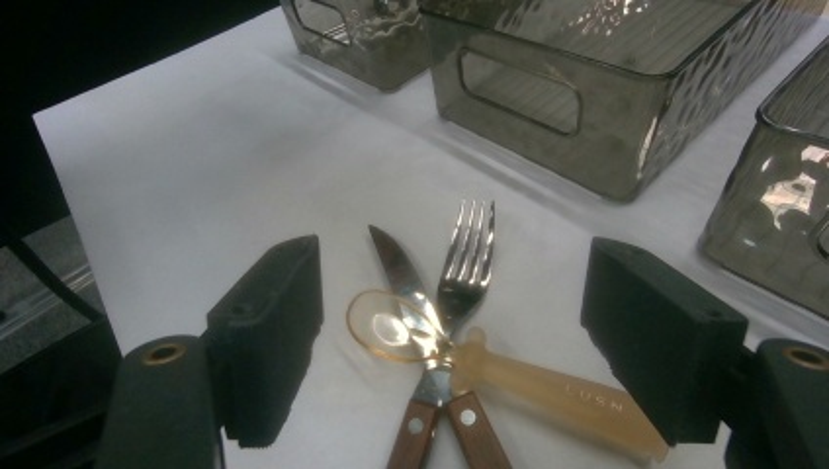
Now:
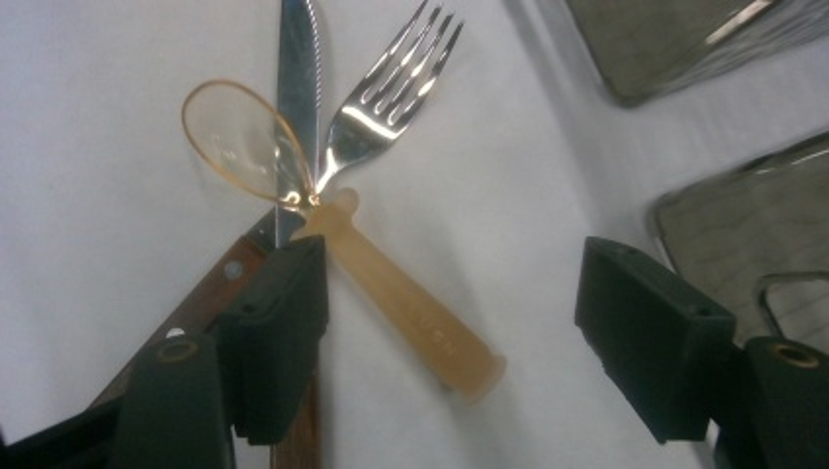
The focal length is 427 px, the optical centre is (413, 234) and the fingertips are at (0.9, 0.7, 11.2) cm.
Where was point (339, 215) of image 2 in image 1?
[477, 347]
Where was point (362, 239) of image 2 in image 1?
[500, 357]
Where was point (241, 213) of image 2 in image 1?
[403, 381]
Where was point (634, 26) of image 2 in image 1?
[597, 156]
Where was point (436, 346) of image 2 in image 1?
[603, 408]
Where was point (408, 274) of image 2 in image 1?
[550, 369]
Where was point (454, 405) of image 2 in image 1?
out of view
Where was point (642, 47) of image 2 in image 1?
[613, 167]
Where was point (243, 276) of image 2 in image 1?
[424, 427]
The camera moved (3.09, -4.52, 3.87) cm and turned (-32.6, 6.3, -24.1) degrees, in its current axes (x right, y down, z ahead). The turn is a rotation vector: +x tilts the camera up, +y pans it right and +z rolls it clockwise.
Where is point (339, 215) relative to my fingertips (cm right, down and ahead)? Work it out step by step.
Same point in image 1: (477, 347)
Lens distortion: small
With the camera's turn undone = (477, 347) rotated by (32.6, -6.3, 24.1) degrees = (430, 111)
Parallax in y = 111 − 215 = -104 px
Pixels from centre = 111 − 234 = -123 px
Depth = (focal length × move down − pixels from centre × move ahead) ÷ parallax = (427 × (-4.52) − (-123) × 3.87) ÷ (-104) = (-1930.04 − (-476.01)) ÷ (-104) = -1454.03 ÷ (-104) = 14.0 cm
Right of the camera = (x − centre x) × depth ÷ focal length = (339 − 413) × 14.0 ÷ 427 = -2.4 cm
Down from the camera = (y − centre y) × depth ÷ focal length = (215 − 234) × 14.0 ÷ 427 = -0.6 cm
From the fingertips = (right, down, depth) − fingertips = (-2.4, -0.6, 14.0) − (0.9, 0.7, 11.2) = (-3.3, -1.3, 2.8) cm
Between the fingers? no
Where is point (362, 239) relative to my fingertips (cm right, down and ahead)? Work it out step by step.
Same point in image 1: (500, 357)
Lens distortion: small
With the camera's turn undone = (500, 357) rotated by (32.6, -6.3, 24.1) degrees = (446, 129)
Parallax in y = 129 − 239 = -110 px
Pixels from centre = 129 − 234 = -105 px
Depth = (focal length × move down − pixels from centre × move ahead) ÷ parallax = (427 × (-4.52) − (-105) × 3.87) ÷ (-110) = (-1930.04 − (-406.35)) ÷ (-110) = -1523.69 ÷ (-110) = 13.9 cm
Right of the camera = (x − centre x) × depth ÷ focal length = (362 − 413) × 13.9 ÷ 427 = -1.7 cm
Down from the camera = (y − centre y) × depth ÷ focal length = (239 − 234) × 13.9 ÷ 427 = 0.2 cm
From the fingertips = (right, down, depth) − fingertips = (-1.7, 0.2, 13.9) − (0.9, 0.7, 11.2) = (-2.6, -0.5, 2.7) cm
Between the fingers? no
